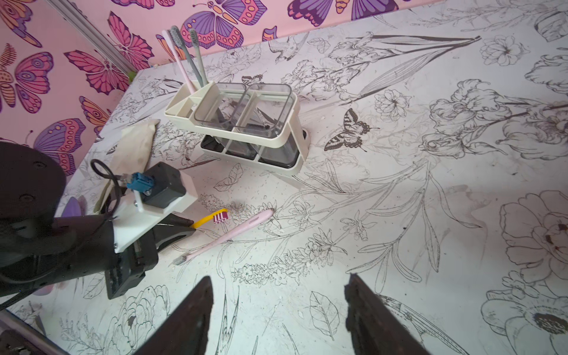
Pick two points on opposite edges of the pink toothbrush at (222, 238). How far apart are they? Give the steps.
Real span ≈ 16.8 cm
Edge pixels: (185, 260), (273, 210)
Apparent span = √((273 − 185)² + (260 − 210)²) = 101 px
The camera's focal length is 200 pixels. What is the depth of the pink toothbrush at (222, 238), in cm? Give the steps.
Depth = focal length × real span / apparent span = 200 × 16.8 / 101 = 33.3 cm
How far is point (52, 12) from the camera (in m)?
0.584
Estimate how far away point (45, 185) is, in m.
0.136
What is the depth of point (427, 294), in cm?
22.2
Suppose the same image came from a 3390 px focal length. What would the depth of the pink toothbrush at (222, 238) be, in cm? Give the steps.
Depth = focal length × real span / apparent span = 3390 × 16.8 / 101 = 563.9 cm
